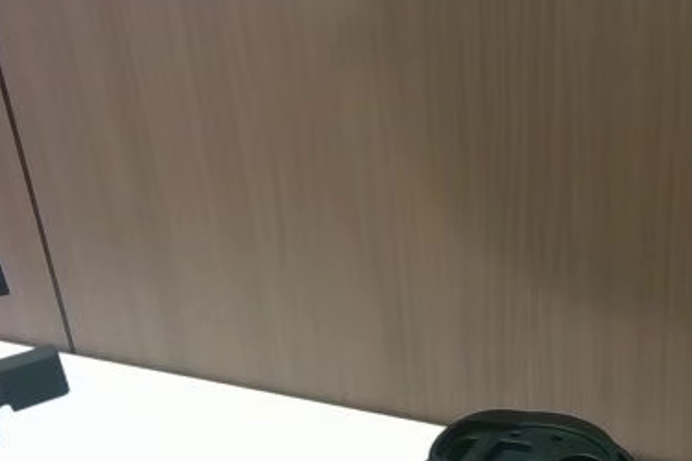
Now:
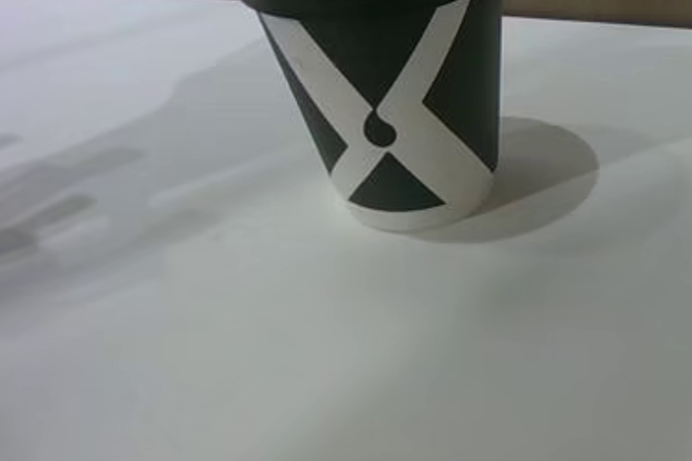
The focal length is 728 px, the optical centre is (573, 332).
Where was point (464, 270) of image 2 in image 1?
out of view
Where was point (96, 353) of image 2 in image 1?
out of view
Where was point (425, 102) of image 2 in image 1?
out of view
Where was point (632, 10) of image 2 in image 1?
out of view
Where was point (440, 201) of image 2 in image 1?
out of view
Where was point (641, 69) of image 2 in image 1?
out of view
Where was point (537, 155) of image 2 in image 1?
out of view
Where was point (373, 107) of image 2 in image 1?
out of view
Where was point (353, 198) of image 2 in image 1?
out of view
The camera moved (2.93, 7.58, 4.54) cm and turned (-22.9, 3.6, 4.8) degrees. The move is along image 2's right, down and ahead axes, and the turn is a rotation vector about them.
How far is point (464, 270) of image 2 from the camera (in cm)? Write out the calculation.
Match in image 1: out of view, so can't triangulate
Depth ≈ 26.1 cm
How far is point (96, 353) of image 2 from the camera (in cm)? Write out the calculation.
Match in image 1: out of view, so can't triangulate
Depth ≈ 23.6 cm
